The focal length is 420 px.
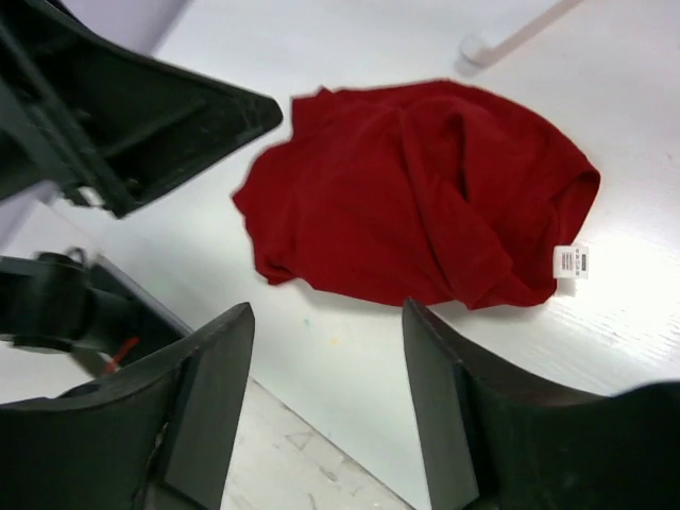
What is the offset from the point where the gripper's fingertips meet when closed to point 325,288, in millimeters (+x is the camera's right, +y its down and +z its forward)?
(-9, 7, 218)

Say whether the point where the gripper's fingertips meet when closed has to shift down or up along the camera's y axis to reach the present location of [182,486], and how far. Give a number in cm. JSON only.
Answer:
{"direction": "down", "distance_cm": 2.7}

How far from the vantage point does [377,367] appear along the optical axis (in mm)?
375

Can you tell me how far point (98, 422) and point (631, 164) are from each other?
1.377 ft

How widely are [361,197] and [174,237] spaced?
0.268 meters

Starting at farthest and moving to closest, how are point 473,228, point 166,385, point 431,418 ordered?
point 473,228 → point 431,418 → point 166,385

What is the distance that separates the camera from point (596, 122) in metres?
0.373

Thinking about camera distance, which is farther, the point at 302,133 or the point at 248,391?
the point at 302,133

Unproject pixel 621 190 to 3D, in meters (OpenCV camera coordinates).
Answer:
(0.235, -0.057, 0.349)

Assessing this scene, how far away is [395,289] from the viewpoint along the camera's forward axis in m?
0.354

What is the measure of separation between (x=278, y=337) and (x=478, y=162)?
246 mm

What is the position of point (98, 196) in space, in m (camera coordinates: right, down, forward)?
(-0.099, -0.025, 0.170)

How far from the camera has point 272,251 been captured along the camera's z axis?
39.9 centimetres

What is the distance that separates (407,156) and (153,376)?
0.285m

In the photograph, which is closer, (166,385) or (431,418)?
(166,385)

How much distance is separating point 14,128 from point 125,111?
0.137 ft

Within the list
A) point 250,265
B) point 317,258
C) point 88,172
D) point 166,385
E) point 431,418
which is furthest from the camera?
point 250,265

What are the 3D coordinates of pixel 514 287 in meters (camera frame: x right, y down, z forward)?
(0.130, 0.022, 0.314)

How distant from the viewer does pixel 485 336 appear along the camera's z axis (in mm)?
352

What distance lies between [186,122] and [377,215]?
0.192 m

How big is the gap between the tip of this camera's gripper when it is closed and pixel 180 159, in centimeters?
10.0

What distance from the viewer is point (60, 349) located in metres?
0.383

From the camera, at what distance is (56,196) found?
0.614 m

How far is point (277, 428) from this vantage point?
38.6cm

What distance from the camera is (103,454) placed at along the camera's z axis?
0.188 feet

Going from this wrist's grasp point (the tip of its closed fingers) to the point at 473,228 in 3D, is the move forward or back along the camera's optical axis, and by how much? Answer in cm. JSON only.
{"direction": "forward", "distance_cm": 15.9}

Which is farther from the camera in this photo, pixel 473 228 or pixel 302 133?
pixel 302 133
